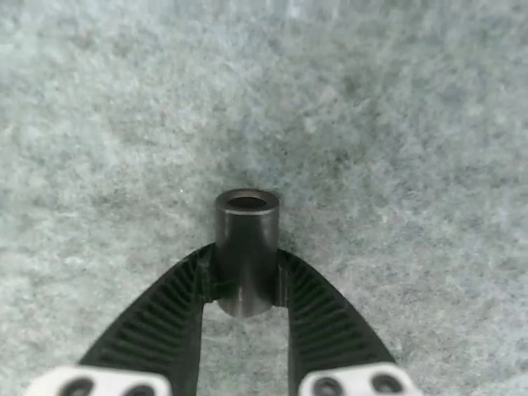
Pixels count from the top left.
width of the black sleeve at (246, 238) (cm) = 1.8
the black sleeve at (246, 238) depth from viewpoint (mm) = 102
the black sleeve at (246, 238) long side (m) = 0.038
